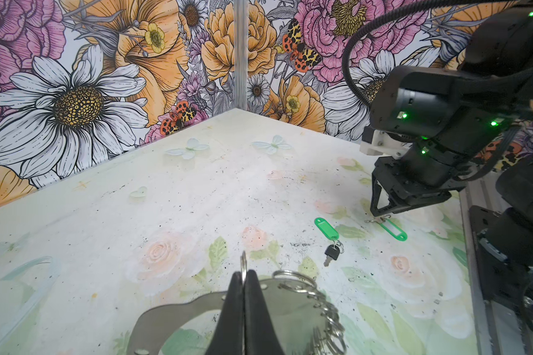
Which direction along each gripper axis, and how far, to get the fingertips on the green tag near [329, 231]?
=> Right: 14.4 centimetres, down: 16.6 centimetres and forward: 21.0 centimetres
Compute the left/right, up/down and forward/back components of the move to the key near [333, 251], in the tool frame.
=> Right: 13.6 centimetres, down: 16.9 centimetres and forward: 17.0 centimetres
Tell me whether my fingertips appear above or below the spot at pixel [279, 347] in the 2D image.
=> Above
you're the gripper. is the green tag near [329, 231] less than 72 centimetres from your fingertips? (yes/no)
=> Yes
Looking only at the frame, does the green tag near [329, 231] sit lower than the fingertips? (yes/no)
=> No
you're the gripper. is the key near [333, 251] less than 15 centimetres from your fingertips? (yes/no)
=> No
